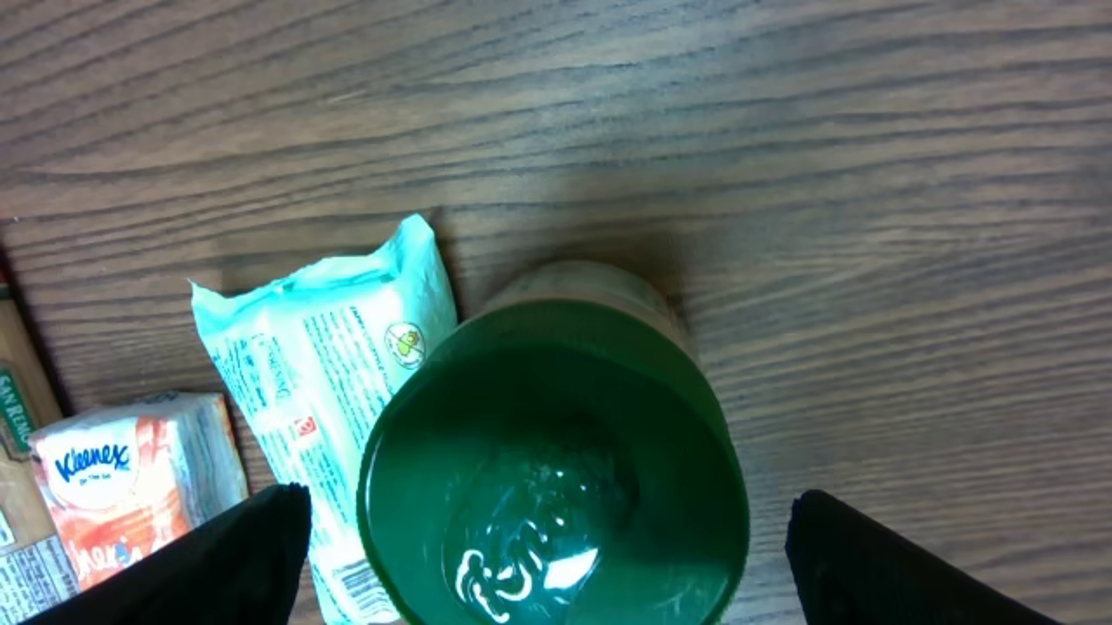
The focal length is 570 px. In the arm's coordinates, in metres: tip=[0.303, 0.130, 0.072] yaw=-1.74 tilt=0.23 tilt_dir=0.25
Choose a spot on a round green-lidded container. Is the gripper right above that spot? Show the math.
Round green-lidded container: pixel (553, 509)
Where the gripper would land: (549, 516)
Offset right in the image ≈ 0.001 m
Offset up in the image ≈ 0.002 m
Image right, in the arm's axes = (cos(yaw), sin(yaw)) = (cos(-1.74), sin(-1.74)) = (-0.168, -0.986)
Image up, in the arm's axes = (-sin(yaw), cos(yaw)) = (0.986, -0.168)
Move = offset right × image right + offset up × image up = 0.001 × (-0.168, -0.986) + 0.002 × (0.986, -0.168) = (0.002, -0.001) m
New position = tip + move = (0.303, 0.130) + (0.002, -0.001) = (0.305, 0.129) m
Length of the move = √(0.002² + (-0.001)²) = 0.002 m
Lined up (within 0.02 m)? 0.002 < 0.02, so yes
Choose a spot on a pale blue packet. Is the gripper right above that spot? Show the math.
Pale blue packet: pixel (322, 339)
Where the gripper would land: (549, 516)
Offset right in the image ≈ -0.069 m
Offset up in the image ≈ 0.013 m
Image right, in the arm's axes = (cos(yaw), sin(yaw)) = (cos(-1.74), sin(-1.74)) = (-0.168, -0.986)
Image up, in the arm's axes = (-sin(yaw), cos(yaw)) = (0.986, -0.168)
Move = offset right × image right + offset up × image up = -0.069 × (-0.168, -0.986) + 0.013 × (0.986, -0.168) = (0.024, 0.066) m
New position = tip + move = (0.303, 0.130) + (0.024, 0.066) = (0.327, 0.196) m
Length of the move = √(0.024² + 0.066²) = 0.070 m
Lined up (within 0.02 m)? 0.070 ≥ 0.02, so no
